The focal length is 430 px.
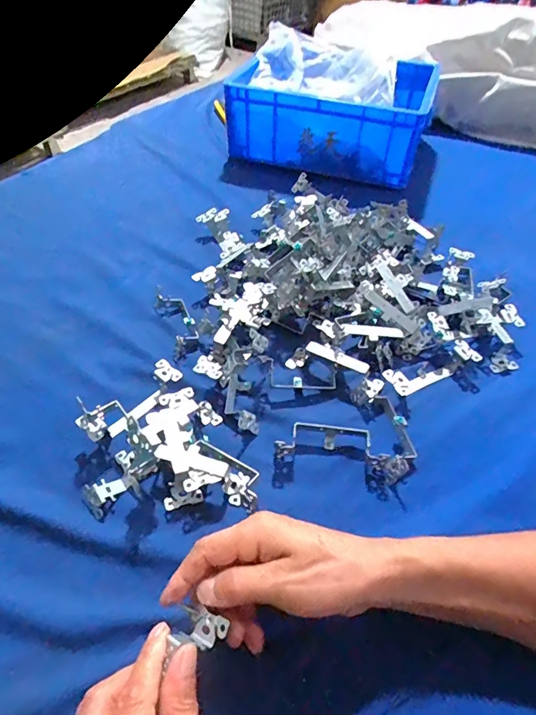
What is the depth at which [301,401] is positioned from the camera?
1.510ft

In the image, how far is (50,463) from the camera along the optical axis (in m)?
0.413

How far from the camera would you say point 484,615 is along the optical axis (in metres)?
0.299

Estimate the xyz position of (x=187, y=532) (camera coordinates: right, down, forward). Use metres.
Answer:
(-0.070, 0.152, 0.378)

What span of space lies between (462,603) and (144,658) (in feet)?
0.693

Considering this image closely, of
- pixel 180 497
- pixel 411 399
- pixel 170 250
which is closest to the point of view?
pixel 180 497

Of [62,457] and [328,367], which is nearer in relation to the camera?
[62,457]

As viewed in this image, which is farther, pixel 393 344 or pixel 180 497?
pixel 393 344

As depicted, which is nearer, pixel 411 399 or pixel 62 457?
pixel 62 457

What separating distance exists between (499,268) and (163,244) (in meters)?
0.537

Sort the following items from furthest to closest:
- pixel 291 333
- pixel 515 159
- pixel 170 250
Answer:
pixel 515 159 > pixel 170 250 > pixel 291 333

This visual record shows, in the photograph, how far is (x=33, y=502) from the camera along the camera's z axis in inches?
15.21

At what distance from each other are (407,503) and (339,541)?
12.5 centimetres

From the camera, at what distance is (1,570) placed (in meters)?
0.355

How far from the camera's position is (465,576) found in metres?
0.293

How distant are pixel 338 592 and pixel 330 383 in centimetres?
22.4

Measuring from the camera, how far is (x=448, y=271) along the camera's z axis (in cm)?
55.7

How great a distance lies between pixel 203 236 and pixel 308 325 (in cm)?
24.6

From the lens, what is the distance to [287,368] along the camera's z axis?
493mm

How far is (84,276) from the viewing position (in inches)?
23.17

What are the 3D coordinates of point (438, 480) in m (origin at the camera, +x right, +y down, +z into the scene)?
(0.164, 0.119, 0.417)

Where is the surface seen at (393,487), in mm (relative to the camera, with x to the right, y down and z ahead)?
(116, 121, 403)

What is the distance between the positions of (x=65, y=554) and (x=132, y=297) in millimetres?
317
